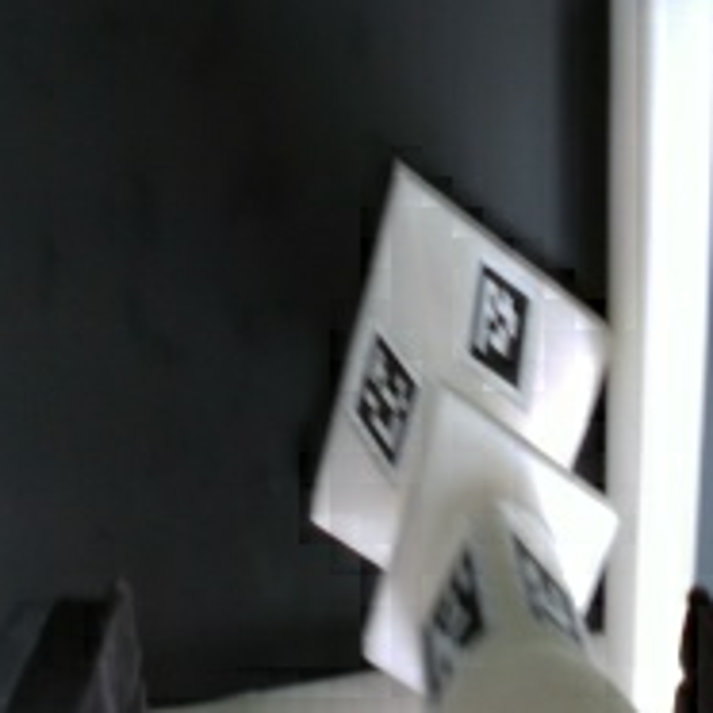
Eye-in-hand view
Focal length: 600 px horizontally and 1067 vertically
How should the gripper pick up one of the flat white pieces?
Gently, by its edges
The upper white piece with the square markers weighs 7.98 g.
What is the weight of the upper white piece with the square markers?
7.98 g
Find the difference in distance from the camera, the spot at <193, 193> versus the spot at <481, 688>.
About 3.4 in
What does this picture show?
White pieces with black-and-white square markers lie on a dark surface beside a bright white strip, with dark shapes at the lower corners.
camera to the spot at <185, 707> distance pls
About 10.6 in
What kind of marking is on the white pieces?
They carry square black-and-white patterns that look like coded tags.
